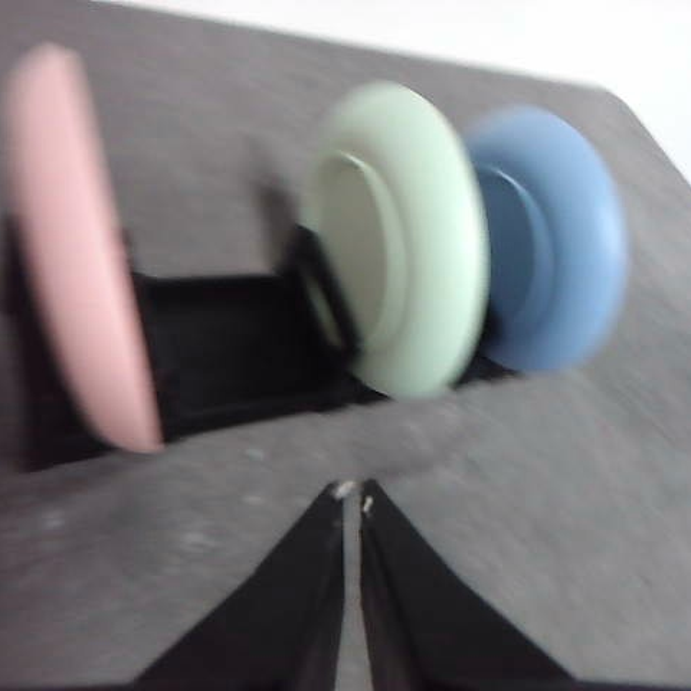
For the tool tip to get to the pink plate at (74, 252), move it 0.102 m left, 0.019 m up and 0.131 m forward.
To bring the tool in line with the blue plate at (557, 226), nudge it right.
The along-axis distance from the fingertips to the blue plate at (557, 226) works out to 0.297 m.
